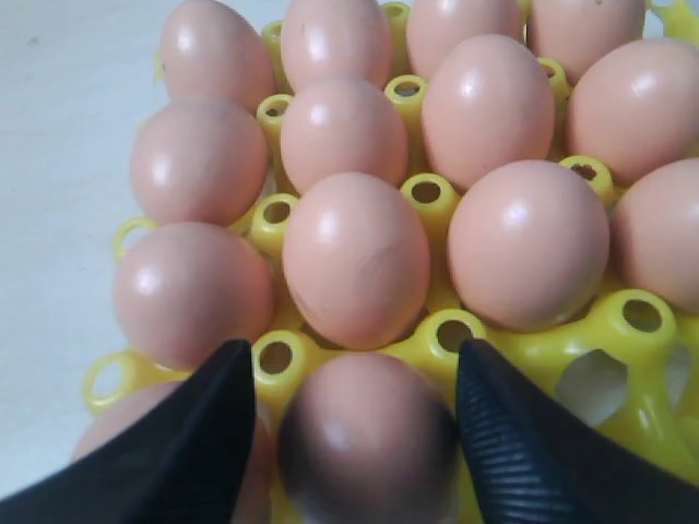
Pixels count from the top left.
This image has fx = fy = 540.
1. In end-effector terms, how much left/right and up/down until the tool tip points at the brown egg at pixel (355, 253)? A rough figure will do.
right 0cm and up 2cm
